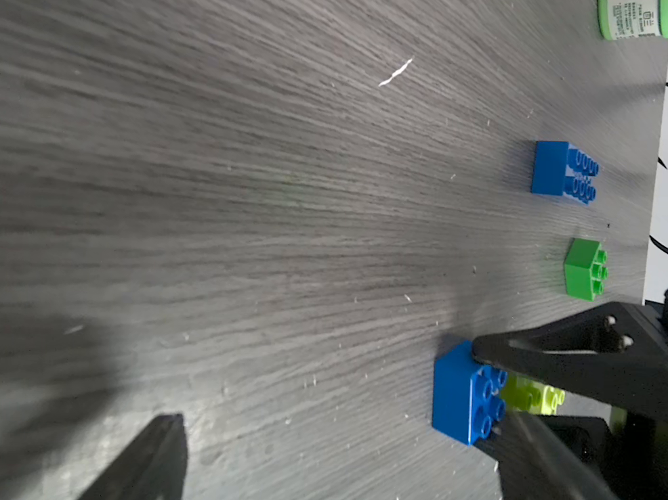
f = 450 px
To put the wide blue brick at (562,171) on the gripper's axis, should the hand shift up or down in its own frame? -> Shift down.
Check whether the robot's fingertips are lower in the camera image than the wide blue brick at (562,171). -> Yes.
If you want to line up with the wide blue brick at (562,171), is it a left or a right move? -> right
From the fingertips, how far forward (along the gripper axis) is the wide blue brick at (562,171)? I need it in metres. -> 0.184 m ahead.
